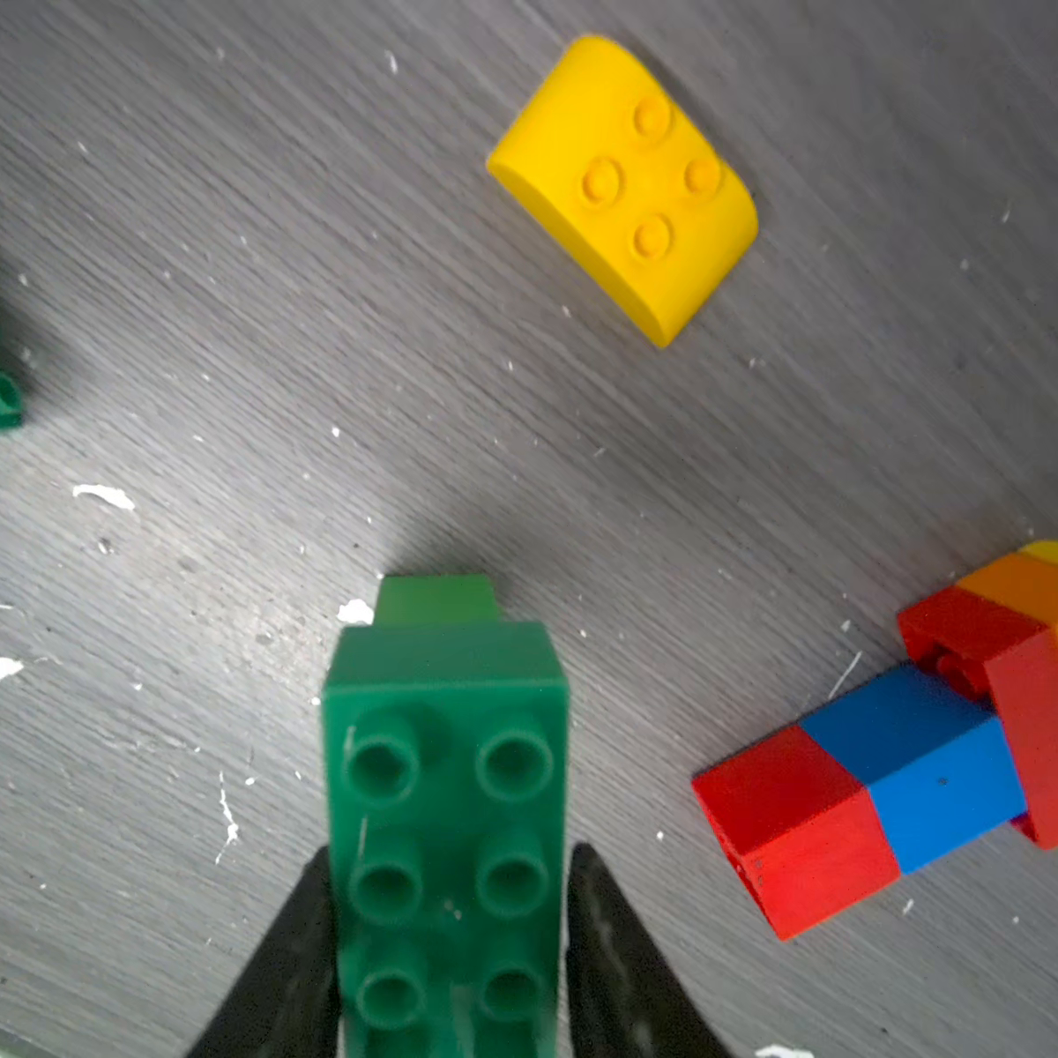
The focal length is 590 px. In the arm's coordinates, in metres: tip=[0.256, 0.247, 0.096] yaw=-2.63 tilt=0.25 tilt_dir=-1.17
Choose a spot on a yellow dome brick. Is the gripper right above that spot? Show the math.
Yellow dome brick: at (627, 187)
Where the gripper would land: (473, 871)
Error right in the picture ≈ 0.035 m
Error up in the picture ≈ 0.113 m
Picture right, in the arm's axes = (cos(yaw), sin(yaw)) = (cos(-2.63), sin(-2.63)) = (-0.872, -0.490)
Picture up, in the arm's axes = (-sin(yaw), cos(yaw)) = (0.490, -0.872)
Move = error right × picture right + error up × picture up = 0.035 × (-0.872, -0.490) + 0.113 × (0.490, -0.872) = (0.025, -0.116) m
New position = tip + move = (0.256, 0.247) + (0.025, -0.116) = (0.281, 0.131) m
Distance to move = √(0.025² + (-0.116)²) = 0.119 m
Lined up (within 0.02 m)? 0.119 ≥ 0.02, so no
